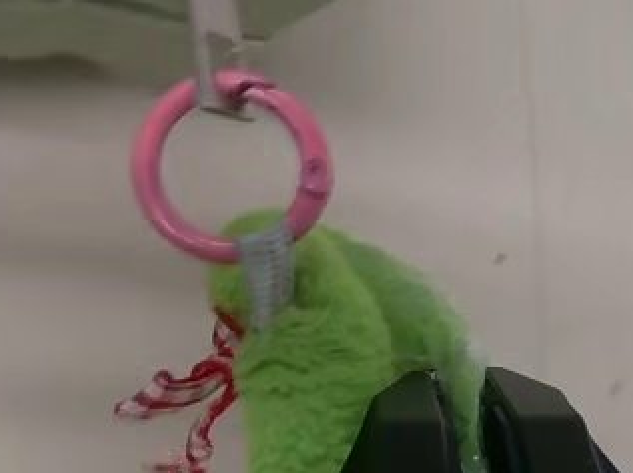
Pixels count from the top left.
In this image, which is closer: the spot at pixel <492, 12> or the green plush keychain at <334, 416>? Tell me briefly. The green plush keychain at <334, 416> is nearer.
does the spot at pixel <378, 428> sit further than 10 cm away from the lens no
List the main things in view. Ring, fuzzy plush item, ribbon, gripper fingers, hanging strap
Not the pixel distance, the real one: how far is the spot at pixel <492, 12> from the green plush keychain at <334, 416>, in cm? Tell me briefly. It's about 25.0 cm.
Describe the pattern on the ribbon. Red and white stripes or checks
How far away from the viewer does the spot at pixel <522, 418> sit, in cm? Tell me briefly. The spot at pixel <522, 418> sits about 7.4 cm away.
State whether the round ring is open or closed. The ring is closed.
